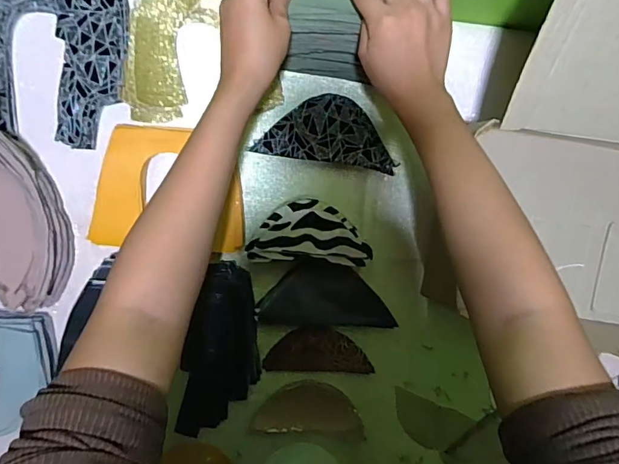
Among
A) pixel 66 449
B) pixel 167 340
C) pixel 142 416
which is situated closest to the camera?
pixel 66 449

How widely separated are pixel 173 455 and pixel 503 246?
406 mm

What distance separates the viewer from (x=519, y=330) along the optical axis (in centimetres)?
31.5

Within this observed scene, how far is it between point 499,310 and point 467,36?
1.154 feet

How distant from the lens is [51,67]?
0.525 m

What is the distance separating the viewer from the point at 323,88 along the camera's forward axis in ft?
1.709

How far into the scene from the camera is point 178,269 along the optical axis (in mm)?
353

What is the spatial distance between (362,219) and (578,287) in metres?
0.271

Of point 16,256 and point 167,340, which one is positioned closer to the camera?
point 167,340

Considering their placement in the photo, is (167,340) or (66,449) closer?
(66,449)

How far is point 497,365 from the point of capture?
0.320m

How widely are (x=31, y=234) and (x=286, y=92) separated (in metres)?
0.302

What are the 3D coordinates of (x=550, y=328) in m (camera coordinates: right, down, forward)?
(0.158, 0.064, 0.307)

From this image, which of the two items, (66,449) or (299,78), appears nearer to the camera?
(66,449)

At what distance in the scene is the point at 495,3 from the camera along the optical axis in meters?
0.479

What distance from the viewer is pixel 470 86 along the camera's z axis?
538mm

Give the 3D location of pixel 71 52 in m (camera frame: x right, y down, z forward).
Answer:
(-0.245, -0.185, 0.477)

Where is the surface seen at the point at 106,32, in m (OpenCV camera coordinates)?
(-0.206, -0.204, 0.473)

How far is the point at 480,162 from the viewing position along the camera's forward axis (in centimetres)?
36.7

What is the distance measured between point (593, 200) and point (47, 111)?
2.090ft

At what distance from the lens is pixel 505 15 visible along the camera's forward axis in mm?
496

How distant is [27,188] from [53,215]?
3.6 centimetres

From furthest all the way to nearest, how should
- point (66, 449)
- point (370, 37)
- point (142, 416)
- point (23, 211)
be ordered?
point (23, 211)
point (370, 37)
point (142, 416)
point (66, 449)
